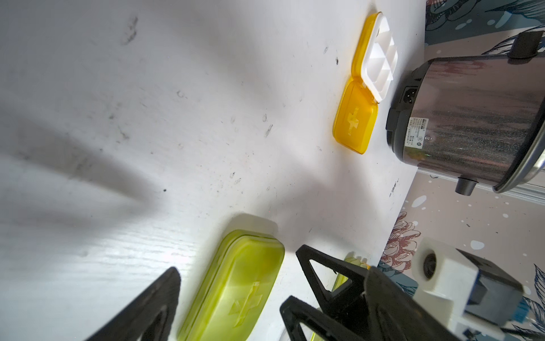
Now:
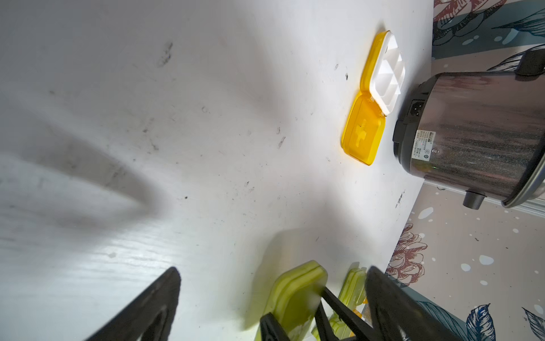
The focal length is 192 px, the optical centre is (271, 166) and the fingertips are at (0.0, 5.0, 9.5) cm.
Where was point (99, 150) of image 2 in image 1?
[57, 139]
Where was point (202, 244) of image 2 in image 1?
[185, 239]
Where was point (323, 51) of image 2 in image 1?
[311, 32]
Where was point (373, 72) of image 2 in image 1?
[364, 57]
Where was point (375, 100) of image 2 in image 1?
[367, 86]
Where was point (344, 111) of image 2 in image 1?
[335, 98]
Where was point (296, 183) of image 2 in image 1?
[286, 174]
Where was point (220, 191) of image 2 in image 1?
[203, 183]
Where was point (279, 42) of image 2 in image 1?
[262, 20]
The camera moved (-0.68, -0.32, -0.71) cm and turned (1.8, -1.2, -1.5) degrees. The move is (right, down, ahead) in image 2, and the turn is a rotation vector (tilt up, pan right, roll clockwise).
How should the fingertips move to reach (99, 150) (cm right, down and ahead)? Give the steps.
In image 1: (57, 139)
Lens distortion: small
Corrected for the turn = (57, 139) rotated by (-1.8, 1.2, 1.5) degrees = (67, 140)
Parallax in x = 67 − 99 = -32 px
Pixels from centre = 67 − 271 = -204 px
Depth = (focal length × move right − pixels from centre × move ahead) / parallax = (192 × (-0.68) − (-204) × (-0.71)) / (-32) = (-130.56 − 144.84) / (-32) = -275.4 / (-32) = 8.6 cm
Right of the camera = (x − centre x) × depth / focal length = (99 − 271) × 8.6 / 192 = -7.7 cm
Down from the camera = (y − centre y) × depth / focal length = (150 − 166) × 8.6 / 192 = -0.7 cm
Offset = (right, down, depth) − fingertips = (-7.7, -0.7, 8.6) − (0.0, 5.0, 9.5) = (-7.7, -5.7, -0.9) cm
Is that point where the fingertips would close? no
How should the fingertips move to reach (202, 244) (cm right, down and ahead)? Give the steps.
In image 1: (185, 239)
Lens distortion: small
Corrected for the turn = (185, 239) rotated by (-1.8, 1.2, 1.5) degrees = (187, 243)
Parallax in x = 187 − 202 = -15 px
Pixels from centre = 187 − 271 = -84 px
Depth = (focal length × move right − pixels from centre × move ahead) / parallax = (192 × (-0.68) − (-84) × (-0.71)) / (-15) = (-130.56 − 59.64) / (-15) = -190.2 / (-15) = 12.7 cm
Right of the camera ≈ -4.6 cm
Down from the camera ≈ 4.8 cm
Offset = (right, down, depth) − fingertips = (-4.6, 4.8, 12.7) − (0.0, 5.0, 9.5) = (-4.6, -0.2, 3.2) cm
Is that point where the fingertips would close? no
